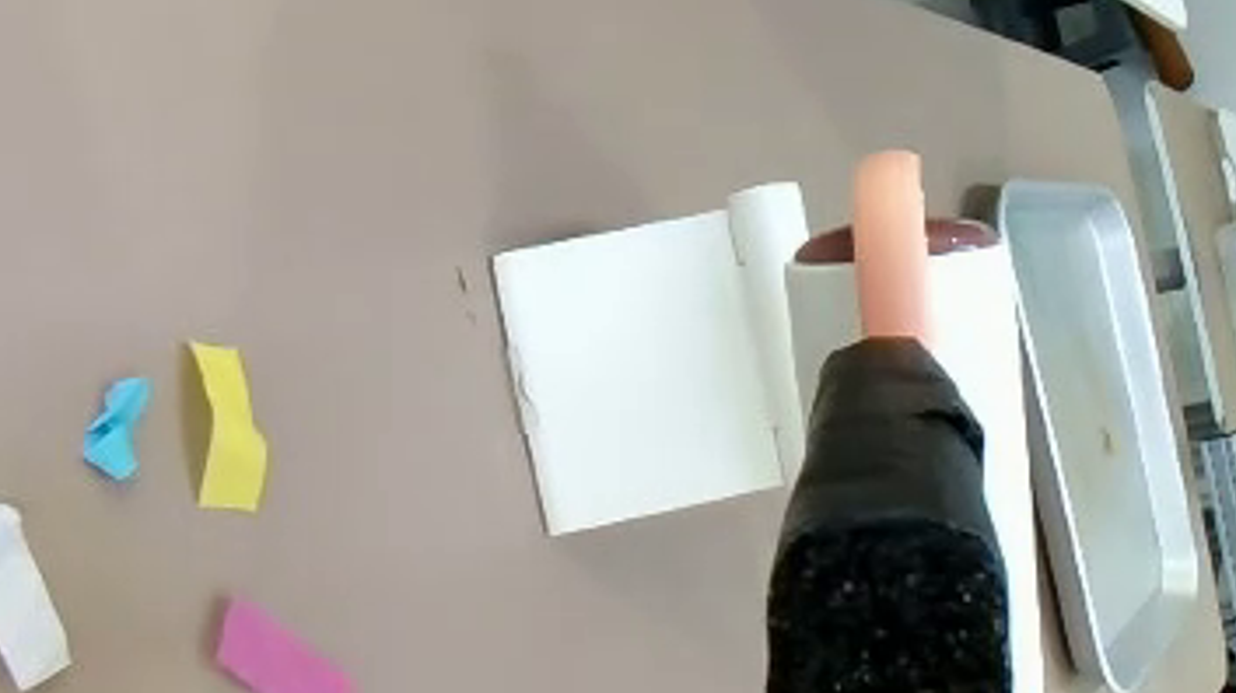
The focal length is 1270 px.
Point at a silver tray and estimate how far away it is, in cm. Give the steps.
Position in the image: (1118, 526)
Opposite edges: (1045, 183), (1149, 672)
Span in pixels = sqrt((1149 - 1045)**2 + (672 - 183)**2) = 500 px
Physical span ~ 36.2 cm
Depth = focal length * physical span / span in pixels = 1270 * 36.2 / 500 = 91.9 cm
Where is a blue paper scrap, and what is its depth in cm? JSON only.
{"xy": [106, 446], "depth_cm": 30.1}
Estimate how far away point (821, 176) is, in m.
0.658
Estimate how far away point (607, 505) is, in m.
0.442
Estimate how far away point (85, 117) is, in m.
0.310
